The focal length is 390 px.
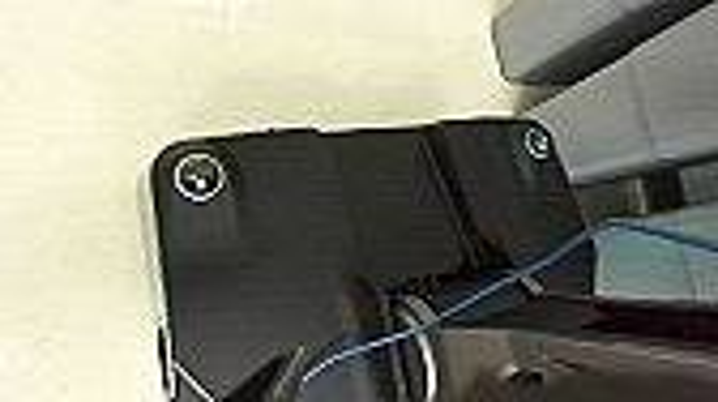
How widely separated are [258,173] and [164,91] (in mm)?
386

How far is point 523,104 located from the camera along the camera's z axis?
41.72 inches

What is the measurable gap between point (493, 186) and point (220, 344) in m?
0.437

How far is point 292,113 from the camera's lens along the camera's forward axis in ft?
2.658

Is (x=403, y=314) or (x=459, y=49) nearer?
(x=403, y=314)

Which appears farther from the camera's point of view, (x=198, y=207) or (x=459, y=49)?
(x=459, y=49)

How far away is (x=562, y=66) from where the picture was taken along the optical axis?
0.956 metres

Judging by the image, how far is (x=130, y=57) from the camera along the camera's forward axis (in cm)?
71.3

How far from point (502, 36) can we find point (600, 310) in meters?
0.870

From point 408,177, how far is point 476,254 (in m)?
0.150

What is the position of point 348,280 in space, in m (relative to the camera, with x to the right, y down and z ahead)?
(-0.012, 0.094, 0.464)

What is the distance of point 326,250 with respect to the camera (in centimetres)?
47.2

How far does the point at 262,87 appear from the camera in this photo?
2.616ft

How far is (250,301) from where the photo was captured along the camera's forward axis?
1.427ft

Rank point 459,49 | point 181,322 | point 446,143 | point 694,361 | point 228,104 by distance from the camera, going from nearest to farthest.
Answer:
point 694,361
point 181,322
point 446,143
point 228,104
point 459,49

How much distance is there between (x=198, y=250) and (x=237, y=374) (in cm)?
13.9

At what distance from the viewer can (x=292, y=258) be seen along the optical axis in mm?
459

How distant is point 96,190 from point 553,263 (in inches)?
29.55

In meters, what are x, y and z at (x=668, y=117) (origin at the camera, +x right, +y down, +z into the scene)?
(0.559, -0.151, 0.700)

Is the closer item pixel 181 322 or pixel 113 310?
pixel 181 322

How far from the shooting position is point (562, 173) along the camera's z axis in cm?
66.8

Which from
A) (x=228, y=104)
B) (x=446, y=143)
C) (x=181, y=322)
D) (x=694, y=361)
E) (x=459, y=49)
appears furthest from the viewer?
(x=459, y=49)

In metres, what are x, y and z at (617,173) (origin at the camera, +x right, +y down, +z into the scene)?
(0.545, -0.059, 0.818)
